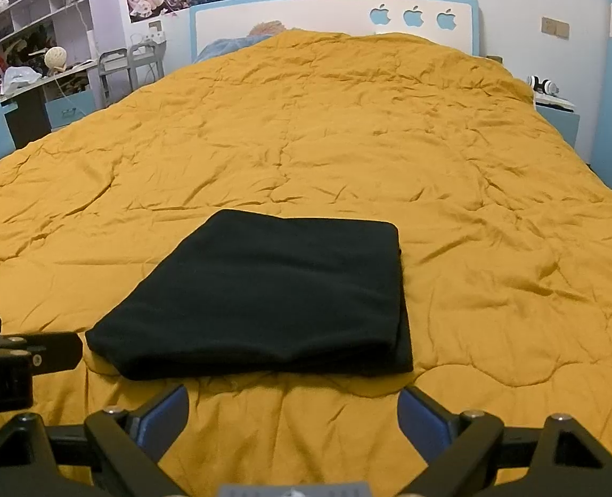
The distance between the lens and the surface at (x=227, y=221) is 429 millimetres.
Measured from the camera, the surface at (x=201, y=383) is 255 millimetres away.
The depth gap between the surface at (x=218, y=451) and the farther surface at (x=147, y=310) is 79 millimetres.
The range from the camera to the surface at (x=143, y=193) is 634 millimetres.
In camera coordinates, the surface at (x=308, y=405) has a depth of 240 millimetres.
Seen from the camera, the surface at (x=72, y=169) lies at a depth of 772 millimetres.
